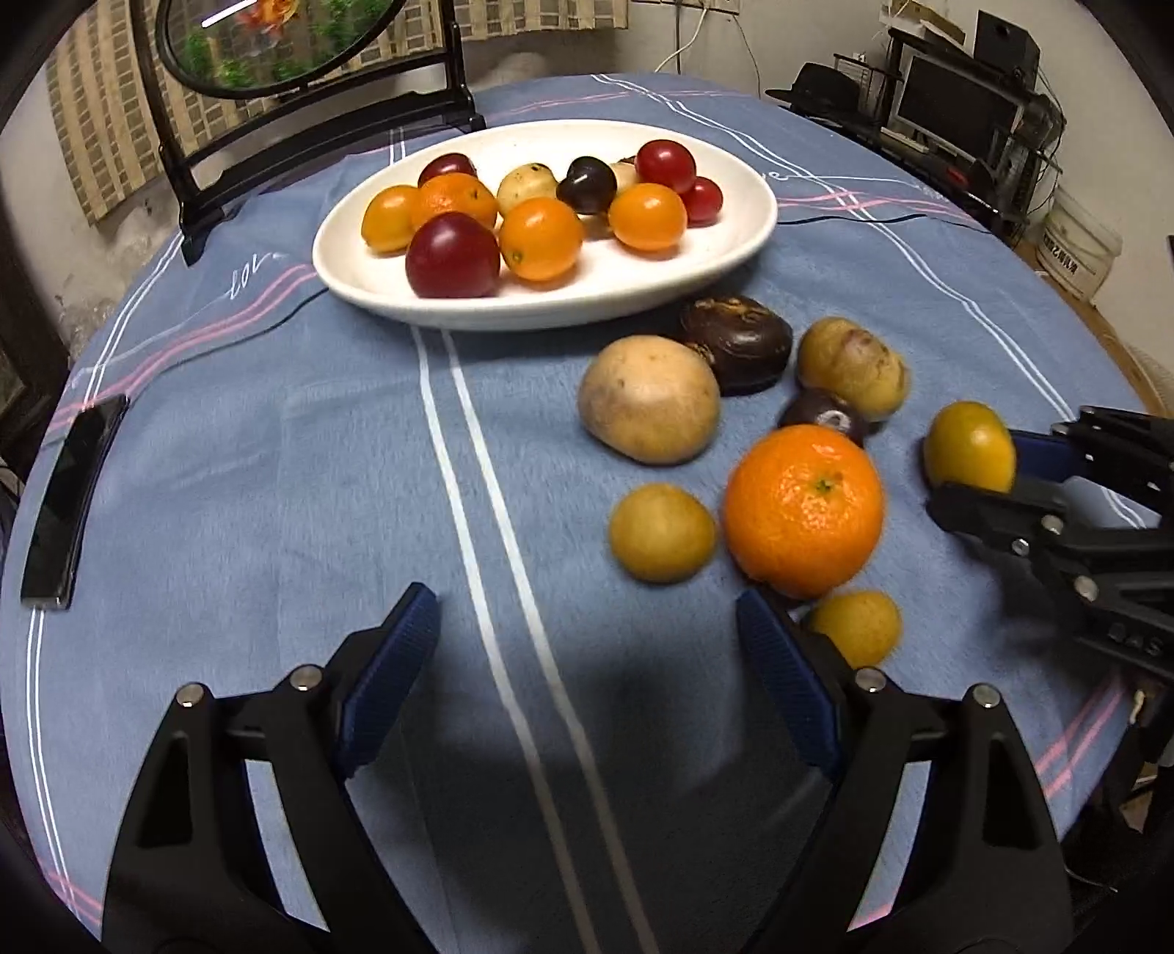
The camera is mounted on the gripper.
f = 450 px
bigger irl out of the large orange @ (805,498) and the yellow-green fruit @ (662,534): the large orange
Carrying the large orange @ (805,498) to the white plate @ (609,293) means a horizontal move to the left in the frame.
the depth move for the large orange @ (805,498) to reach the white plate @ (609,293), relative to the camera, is farther
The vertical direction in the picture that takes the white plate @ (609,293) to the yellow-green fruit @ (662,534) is down.
